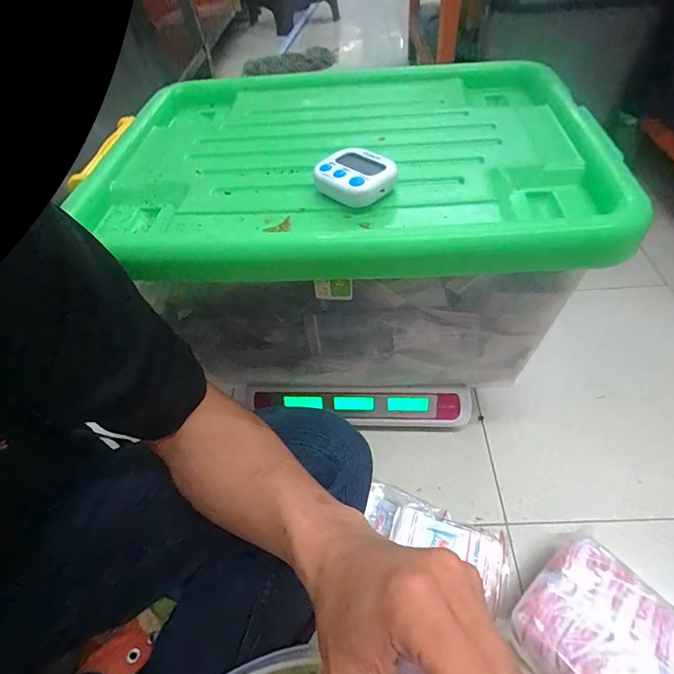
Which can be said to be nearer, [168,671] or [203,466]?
[203,466]

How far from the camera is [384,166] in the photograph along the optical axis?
33.3 cm

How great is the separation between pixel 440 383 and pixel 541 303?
0.180 m

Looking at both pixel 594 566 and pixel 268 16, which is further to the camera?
pixel 268 16

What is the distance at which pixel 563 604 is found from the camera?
0.385 meters

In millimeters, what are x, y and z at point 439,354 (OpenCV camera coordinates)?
(120, 20, 446)

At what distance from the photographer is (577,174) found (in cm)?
34.7

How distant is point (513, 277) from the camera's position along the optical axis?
330 millimetres

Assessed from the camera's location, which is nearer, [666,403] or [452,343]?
[452,343]

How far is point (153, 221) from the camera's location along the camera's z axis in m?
0.393

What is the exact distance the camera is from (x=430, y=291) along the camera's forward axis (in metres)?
0.354

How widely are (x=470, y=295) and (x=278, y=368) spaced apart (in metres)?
0.259

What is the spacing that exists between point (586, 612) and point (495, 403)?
0.968 feet

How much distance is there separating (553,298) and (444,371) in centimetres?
15.6

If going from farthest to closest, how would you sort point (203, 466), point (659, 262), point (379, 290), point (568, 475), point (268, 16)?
point (268, 16)
point (659, 262)
point (568, 475)
point (379, 290)
point (203, 466)

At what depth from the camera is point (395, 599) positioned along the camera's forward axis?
164mm

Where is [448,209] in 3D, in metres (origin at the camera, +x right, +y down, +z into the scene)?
(0.095, -0.108, 0.324)

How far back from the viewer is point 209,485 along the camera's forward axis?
1.013 feet

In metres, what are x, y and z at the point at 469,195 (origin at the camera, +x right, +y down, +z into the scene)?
(0.115, -0.123, 0.330)

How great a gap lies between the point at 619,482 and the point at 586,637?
9.08 inches

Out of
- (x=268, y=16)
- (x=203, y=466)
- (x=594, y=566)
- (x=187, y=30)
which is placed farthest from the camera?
(x=268, y=16)

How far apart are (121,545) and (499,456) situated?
1.596 ft

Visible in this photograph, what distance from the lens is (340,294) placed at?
0.366 metres
